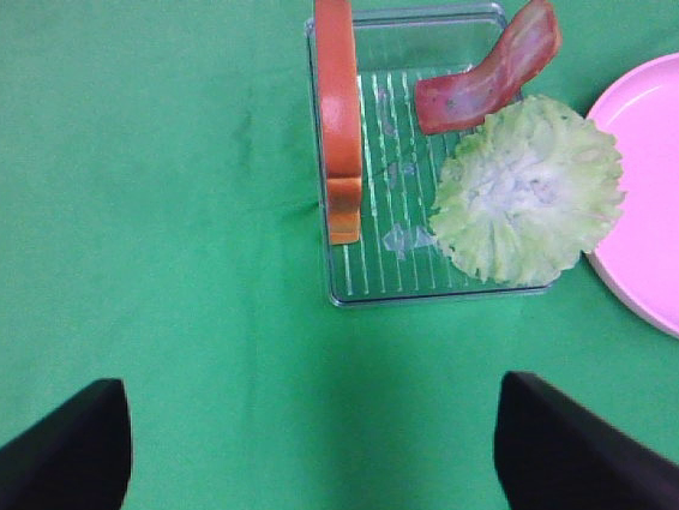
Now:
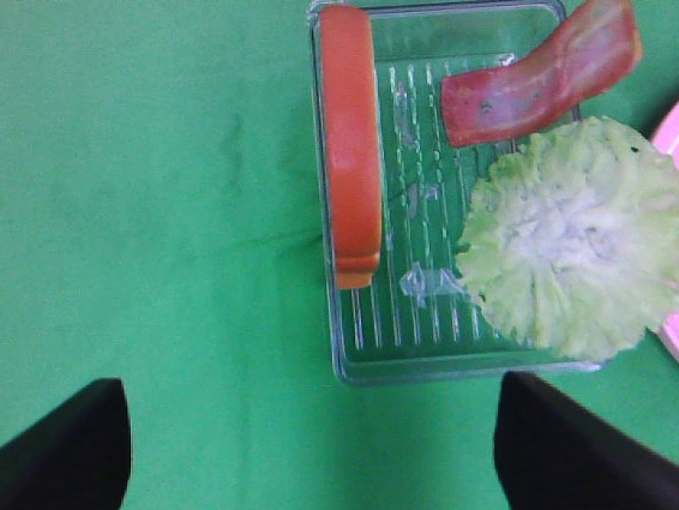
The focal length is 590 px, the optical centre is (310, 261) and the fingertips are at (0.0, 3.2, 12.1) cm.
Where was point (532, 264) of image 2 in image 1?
[490, 216]
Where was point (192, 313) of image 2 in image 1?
[207, 266]
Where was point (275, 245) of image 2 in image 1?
[278, 211]
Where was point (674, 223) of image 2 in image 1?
[598, 170]
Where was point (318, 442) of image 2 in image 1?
[315, 369]
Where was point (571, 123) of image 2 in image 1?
[515, 103]
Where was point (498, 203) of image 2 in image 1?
[462, 173]
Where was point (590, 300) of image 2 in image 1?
[537, 236]
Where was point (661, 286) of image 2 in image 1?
[591, 218]
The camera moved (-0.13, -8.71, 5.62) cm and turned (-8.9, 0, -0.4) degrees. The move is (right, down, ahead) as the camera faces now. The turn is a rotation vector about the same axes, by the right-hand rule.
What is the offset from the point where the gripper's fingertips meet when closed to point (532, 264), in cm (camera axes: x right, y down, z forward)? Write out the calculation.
Same point in image 1: (490, 216)
Lens distortion: small
Corrected for the turn = (490, 216) rotated by (8.9, 0, 0.4) degrees = (495, 123)
Disparity in y = 123 - 264 = -141 px
Pixels from centre = 123 - 261 = -138 px
Depth = (focal length × move down - pixels from centre × move ahead) / disparity = (590 × (-8.71) - (-138) × 5.62) / (-141) = (-5138.9 - (-775.56)) / (-141) = -4363.34 / (-141) = 30.9 cm
Right of the camera = (x - centre x) × depth / focal length = (532 - 310) × 30.9 / 590 = 11.6 cm
Down from the camera = (y - centre y) × depth / focal length = (264 - 261) × 30.9 / 590 = 0.2 cm
Offset = (right, down, depth) - fingertips = (11.6, 0.2, 30.9) - (0.0, 3.2, 12.1) = (11.6, -3.0, 18.8) cm
Between the fingers? no
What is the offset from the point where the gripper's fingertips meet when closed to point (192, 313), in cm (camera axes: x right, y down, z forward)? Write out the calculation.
Same point in image 1: (207, 266)
Lens distortion: small
Corrected for the turn = (207, 266) rotated by (8.9, 0, 0.4) degrees = (206, 173)
Disparity in y = 173 - 313 = -140 px
Pixels from centre = 173 - 261 = -88 px
Depth = (focal length × move down - pixels from centre × move ahead) / disparity = (590 × (-8.71) - (-88) × 5.62) / (-140) = (-5138.9 - (-494.56)) / (-140) = -4644.34 / (-140) = 33.2 cm
Right of the camera = (x - centre x) × depth / focal length = (192 - 310) × 33.2 / 590 = -6.6 cm
Down from the camera = (y - centre y) × depth / focal length = (313 - 261) × 33.2 / 590 = 2.9 cm
Offset = (right, down, depth) - fingertips = (-6.6, 2.9, 33.2) - (0.0, 3.2, 12.1) = (-6.6, -0.3, 21.1) cm
Between the fingers? no
